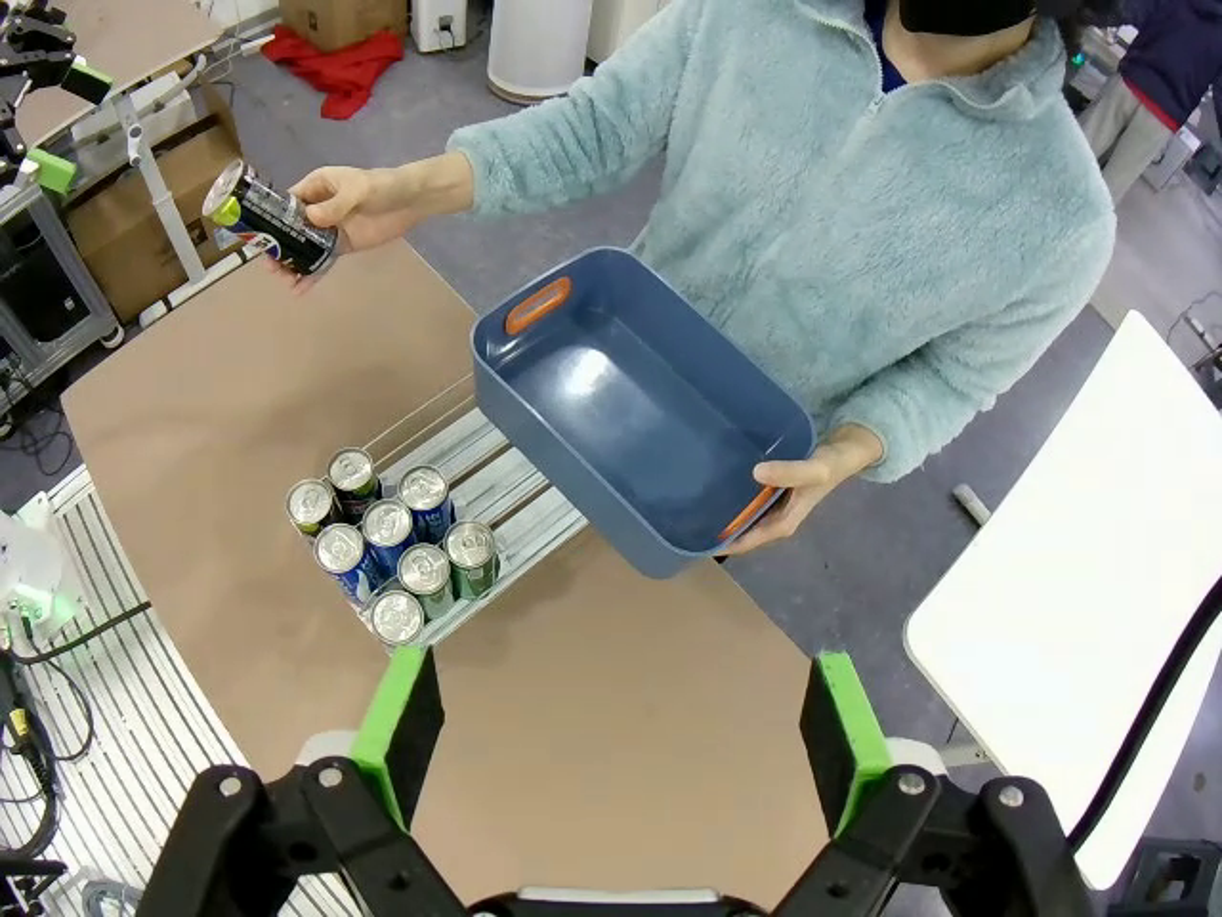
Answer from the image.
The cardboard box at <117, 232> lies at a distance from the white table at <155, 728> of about 154.5 cm.
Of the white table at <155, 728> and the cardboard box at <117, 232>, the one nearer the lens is the white table.
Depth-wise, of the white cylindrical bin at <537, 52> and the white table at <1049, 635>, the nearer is the white table.
